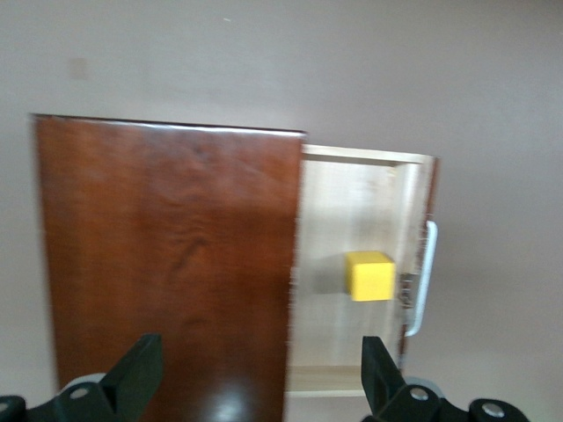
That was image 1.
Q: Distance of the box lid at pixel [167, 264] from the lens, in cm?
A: 35.1 centimetres.
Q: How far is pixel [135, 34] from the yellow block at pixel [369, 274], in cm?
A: 47.0 centimetres.
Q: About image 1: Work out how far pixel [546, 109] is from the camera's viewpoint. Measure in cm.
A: 55.5 centimetres.
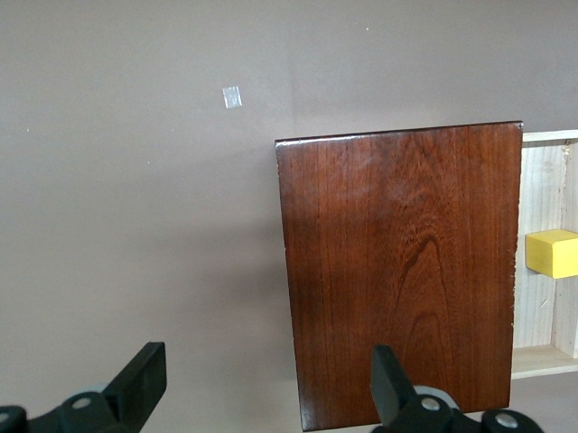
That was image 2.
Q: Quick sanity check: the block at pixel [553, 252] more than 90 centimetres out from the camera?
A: No.
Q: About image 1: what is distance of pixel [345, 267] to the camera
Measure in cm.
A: 46.4 centimetres.
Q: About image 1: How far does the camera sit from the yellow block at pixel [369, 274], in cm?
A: 42.1 centimetres.
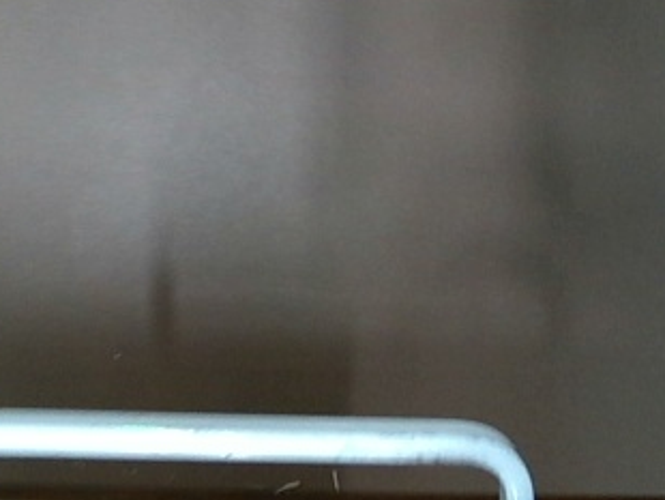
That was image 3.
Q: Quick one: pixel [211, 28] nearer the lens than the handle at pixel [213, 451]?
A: No.
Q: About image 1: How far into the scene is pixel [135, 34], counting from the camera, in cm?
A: 49.1 centimetres.
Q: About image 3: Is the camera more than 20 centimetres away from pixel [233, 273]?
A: Yes.
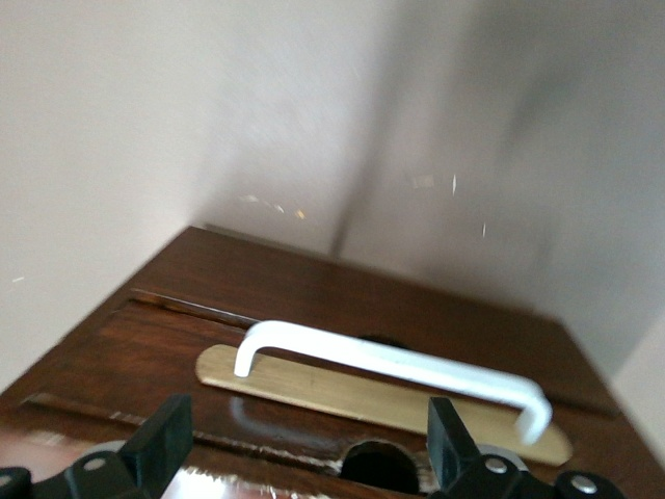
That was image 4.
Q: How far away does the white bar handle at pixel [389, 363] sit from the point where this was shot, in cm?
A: 19.5 centimetres.
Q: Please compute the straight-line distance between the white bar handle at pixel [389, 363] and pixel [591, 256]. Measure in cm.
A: 23.9 centimetres.
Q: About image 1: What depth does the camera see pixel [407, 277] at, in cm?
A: 41.1 centimetres.
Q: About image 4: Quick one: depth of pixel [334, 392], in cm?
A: 21.1 centimetres.
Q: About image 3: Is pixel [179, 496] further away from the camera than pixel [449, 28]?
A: No.
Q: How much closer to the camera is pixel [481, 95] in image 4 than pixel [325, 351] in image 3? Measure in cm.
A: 7.5 centimetres.
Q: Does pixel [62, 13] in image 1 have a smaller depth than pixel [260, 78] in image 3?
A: No.
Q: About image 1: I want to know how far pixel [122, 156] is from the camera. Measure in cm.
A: 32.5 centimetres.
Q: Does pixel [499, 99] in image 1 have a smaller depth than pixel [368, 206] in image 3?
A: No.
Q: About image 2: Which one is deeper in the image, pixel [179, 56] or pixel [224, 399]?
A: Pixel [224, 399].
